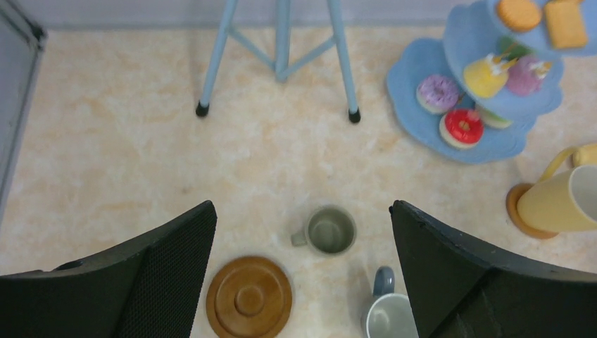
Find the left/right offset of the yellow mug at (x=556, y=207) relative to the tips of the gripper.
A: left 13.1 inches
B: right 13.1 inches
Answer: B
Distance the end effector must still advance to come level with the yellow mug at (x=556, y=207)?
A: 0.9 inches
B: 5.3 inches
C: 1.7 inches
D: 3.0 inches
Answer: B
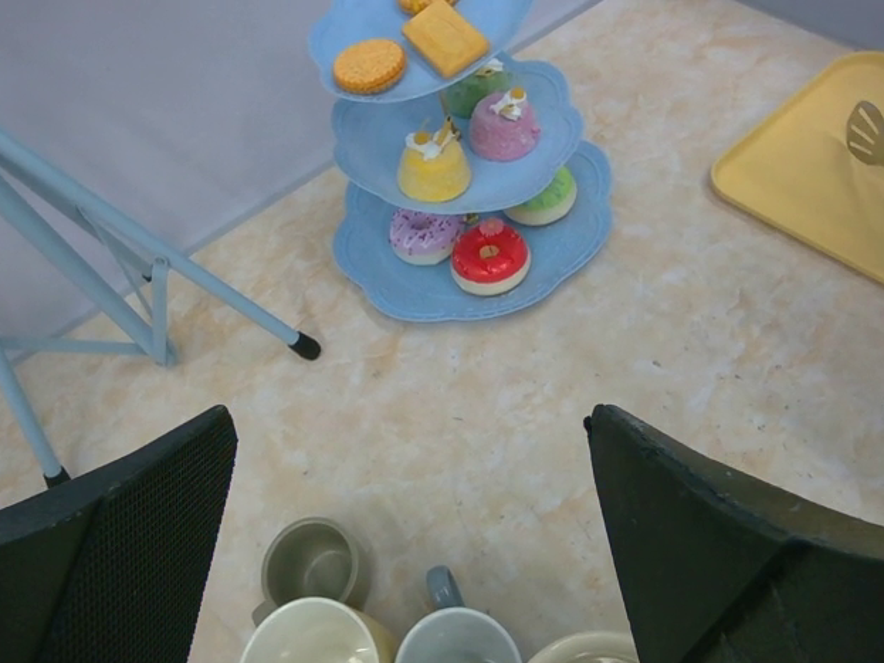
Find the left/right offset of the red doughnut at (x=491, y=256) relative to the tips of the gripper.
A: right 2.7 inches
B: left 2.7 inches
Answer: A
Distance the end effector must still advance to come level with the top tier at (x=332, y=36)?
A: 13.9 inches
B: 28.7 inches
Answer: A
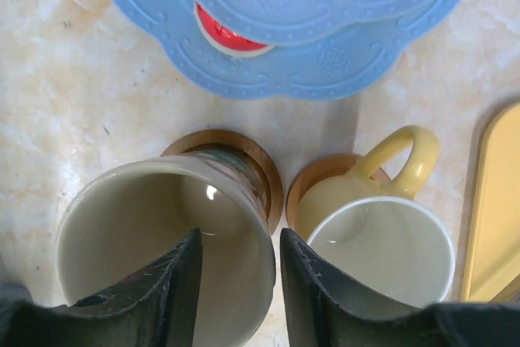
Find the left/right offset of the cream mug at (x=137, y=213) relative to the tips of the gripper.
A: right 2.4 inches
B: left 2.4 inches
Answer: B
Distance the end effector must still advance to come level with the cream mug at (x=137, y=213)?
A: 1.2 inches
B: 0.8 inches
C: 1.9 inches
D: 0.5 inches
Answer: A
